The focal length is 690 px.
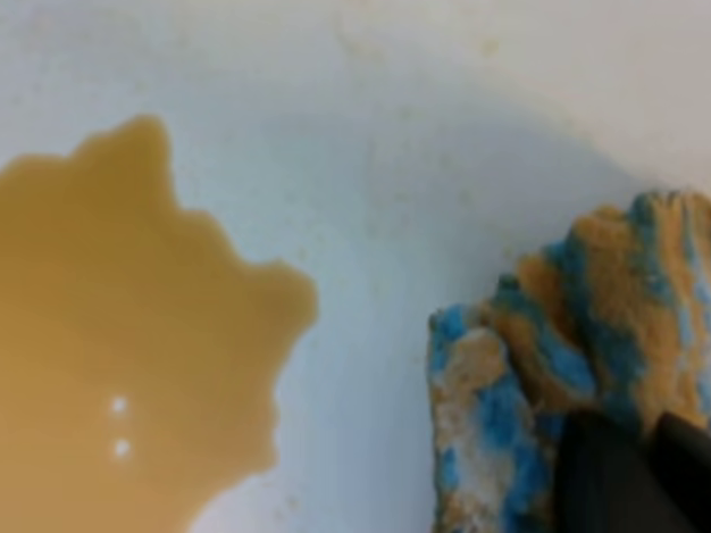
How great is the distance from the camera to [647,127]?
17.1cm

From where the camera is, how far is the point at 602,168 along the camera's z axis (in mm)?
171

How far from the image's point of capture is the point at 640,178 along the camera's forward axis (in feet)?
0.56

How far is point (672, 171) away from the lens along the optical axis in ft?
0.56

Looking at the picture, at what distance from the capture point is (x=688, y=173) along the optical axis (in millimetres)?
170
